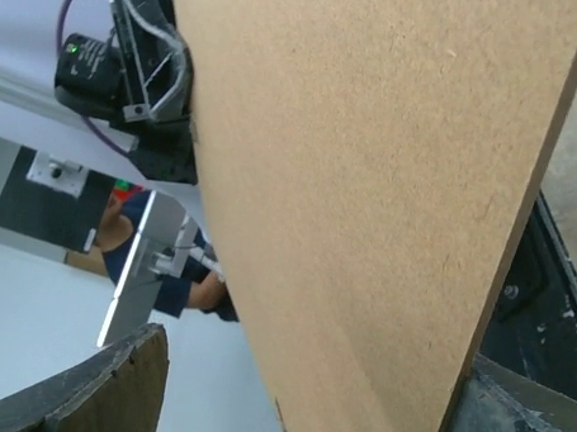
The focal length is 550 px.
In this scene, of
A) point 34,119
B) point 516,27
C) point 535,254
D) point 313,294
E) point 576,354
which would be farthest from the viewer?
point 34,119

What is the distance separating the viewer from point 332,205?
15.5 cm

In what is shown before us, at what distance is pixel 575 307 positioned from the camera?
1.472 ft

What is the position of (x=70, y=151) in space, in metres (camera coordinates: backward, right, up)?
(-1.148, -0.452, 0.133)

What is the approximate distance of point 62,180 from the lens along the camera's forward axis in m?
1.272

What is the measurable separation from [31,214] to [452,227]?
1308 millimetres

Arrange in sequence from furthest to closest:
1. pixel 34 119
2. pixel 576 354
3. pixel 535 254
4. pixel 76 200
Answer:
pixel 76 200
pixel 34 119
pixel 535 254
pixel 576 354

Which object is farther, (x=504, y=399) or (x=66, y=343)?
(x=66, y=343)

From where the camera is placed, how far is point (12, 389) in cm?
256.3

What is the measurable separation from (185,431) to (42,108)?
229.4 centimetres

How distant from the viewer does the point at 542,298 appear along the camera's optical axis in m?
0.487

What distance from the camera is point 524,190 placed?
0.242ft

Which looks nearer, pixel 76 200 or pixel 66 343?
pixel 76 200

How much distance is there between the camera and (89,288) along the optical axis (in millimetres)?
3048

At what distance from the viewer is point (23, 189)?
1.248m

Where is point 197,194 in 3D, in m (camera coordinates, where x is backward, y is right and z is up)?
(-0.604, -0.100, 0.023)

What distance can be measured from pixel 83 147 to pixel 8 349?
1996 mm

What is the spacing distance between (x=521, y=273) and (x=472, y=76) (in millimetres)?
483

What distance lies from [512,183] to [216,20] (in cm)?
21.0

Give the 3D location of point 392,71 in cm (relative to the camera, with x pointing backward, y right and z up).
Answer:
(-10.2, 1.9, 2.7)

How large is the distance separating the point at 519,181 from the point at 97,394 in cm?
7.3

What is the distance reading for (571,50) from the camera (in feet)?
0.203
